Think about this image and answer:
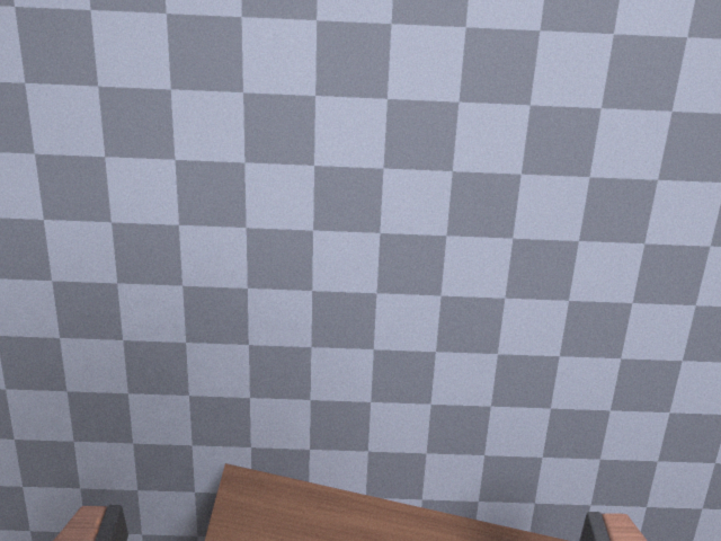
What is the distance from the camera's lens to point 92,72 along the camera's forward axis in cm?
13.2

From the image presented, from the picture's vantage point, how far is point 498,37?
0.424 ft

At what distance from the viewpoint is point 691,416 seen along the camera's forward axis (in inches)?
6.31

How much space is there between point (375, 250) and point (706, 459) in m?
0.09

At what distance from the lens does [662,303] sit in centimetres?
15.0

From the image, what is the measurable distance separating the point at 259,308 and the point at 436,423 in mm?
45

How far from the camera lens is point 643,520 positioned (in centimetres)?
17.2

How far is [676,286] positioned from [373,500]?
78 millimetres

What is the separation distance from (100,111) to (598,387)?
0.364 ft

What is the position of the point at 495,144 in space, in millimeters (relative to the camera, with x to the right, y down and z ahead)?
(24, -23, 137)

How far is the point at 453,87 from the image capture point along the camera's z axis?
13.3cm

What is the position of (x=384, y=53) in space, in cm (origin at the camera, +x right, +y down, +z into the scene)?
(0.4, -3.7, 13.0)

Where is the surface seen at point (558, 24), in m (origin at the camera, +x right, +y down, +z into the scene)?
(0.033, -0.042, 0.128)

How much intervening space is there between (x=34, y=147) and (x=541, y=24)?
0.301 feet

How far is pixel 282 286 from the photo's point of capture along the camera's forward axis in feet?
0.49

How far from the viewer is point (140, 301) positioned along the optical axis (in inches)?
5.90

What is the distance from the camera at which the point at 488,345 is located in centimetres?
15.4
